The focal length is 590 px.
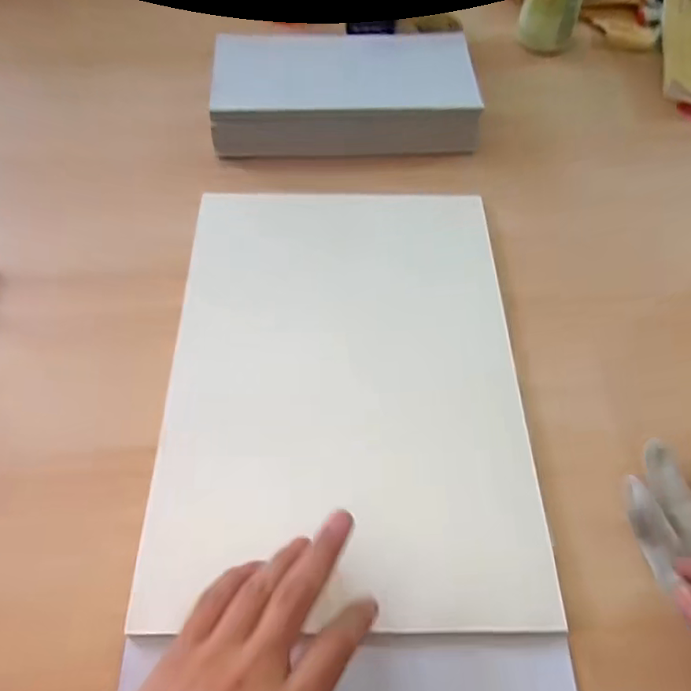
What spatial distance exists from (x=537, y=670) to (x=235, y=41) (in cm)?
61.4

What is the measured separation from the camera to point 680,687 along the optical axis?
1.101 feet

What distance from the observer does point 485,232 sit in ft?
1.736

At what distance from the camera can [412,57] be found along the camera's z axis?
61.8 centimetres

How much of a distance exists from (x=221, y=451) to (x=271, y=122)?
0.338 m

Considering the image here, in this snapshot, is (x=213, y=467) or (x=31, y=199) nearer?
(x=213, y=467)

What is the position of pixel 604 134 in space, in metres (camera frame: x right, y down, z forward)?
(0.288, -0.235, 0.653)

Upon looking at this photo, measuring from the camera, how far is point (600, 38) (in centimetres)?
71.1

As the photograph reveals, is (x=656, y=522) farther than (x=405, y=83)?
No

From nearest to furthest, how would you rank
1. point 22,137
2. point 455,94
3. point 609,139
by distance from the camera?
point 455,94 < point 609,139 < point 22,137

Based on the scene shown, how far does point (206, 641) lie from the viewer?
29.0cm

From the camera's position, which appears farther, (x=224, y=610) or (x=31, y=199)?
(x=31, y=199)

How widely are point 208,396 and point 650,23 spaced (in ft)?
2.302

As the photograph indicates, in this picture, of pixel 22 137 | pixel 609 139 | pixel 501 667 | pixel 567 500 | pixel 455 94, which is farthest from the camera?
pixel 22 137

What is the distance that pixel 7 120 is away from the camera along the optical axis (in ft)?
3.141

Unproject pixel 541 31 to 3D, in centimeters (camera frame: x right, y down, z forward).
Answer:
(22.8, -36.4, 68.2)

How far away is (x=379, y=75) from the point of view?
0.606 metres

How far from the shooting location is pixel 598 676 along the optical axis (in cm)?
34.7

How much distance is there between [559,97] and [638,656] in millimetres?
580

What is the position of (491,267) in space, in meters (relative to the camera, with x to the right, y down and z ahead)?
(0.126, -0.068, 0.508)

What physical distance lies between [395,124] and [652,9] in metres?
0.378

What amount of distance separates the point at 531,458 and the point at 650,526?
8.4cm

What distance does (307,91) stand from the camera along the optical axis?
588mm
